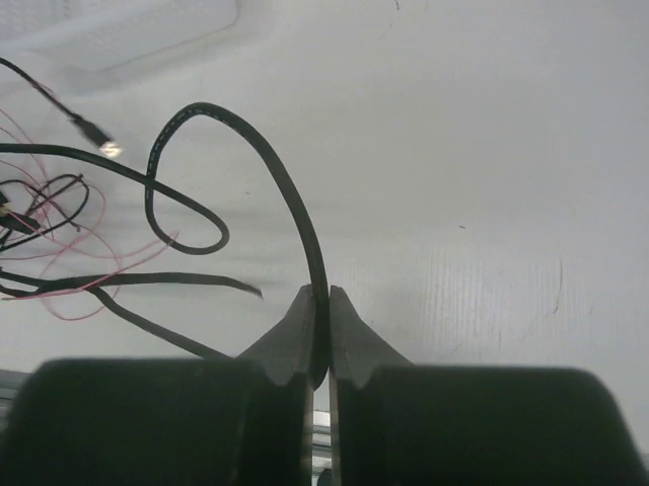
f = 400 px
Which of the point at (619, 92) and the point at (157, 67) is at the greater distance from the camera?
The point at (157, 67)
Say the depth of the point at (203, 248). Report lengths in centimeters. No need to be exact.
41 cm
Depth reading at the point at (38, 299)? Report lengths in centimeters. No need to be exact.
44 cm
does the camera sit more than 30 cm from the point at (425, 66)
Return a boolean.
True
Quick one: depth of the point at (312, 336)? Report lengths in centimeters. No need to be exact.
10 cm
